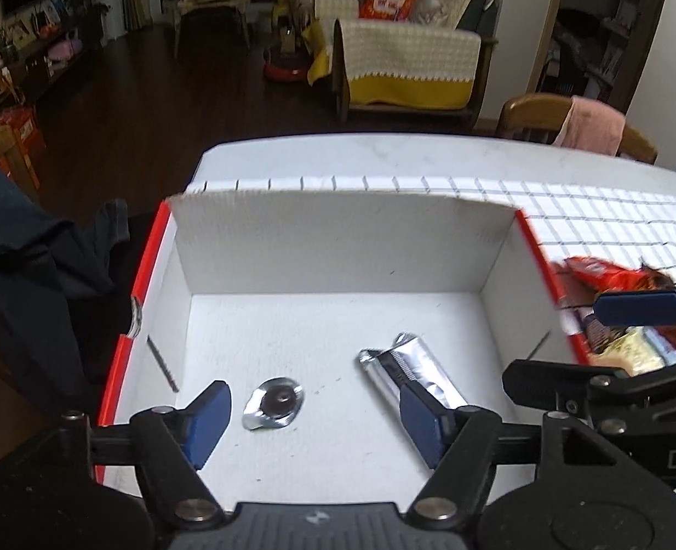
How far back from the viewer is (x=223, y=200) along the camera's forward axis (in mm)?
291

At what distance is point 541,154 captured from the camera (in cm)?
59.9

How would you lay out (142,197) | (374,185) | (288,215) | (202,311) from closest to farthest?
1. (288,215)
2. (202,311)
3. (374,185)
4. (142,197)

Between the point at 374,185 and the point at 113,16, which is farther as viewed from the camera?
the point at 113,16

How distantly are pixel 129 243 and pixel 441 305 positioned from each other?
2.275 feet

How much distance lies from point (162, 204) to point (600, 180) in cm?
65.3

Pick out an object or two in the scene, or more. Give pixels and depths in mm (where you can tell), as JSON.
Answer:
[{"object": "small round silver foil snack", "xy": [278, 401], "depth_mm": 288}, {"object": "long silver snack packet", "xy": [411, 376]}]

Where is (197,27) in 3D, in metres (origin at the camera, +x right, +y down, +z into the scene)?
(-1.315, -2.412, 3.272)

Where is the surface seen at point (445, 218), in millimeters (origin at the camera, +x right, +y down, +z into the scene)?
(84, -45, 314)

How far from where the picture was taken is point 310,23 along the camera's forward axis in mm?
2235

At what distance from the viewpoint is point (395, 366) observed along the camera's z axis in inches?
11.80

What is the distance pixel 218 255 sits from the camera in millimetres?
325

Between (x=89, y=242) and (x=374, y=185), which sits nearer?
(x=374, y=185)

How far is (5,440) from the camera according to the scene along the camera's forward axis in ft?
2.78

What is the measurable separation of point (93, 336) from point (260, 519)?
2.433 ft

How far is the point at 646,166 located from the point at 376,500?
83.6 centimetres

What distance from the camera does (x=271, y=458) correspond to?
10.49 inches

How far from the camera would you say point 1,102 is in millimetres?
1665
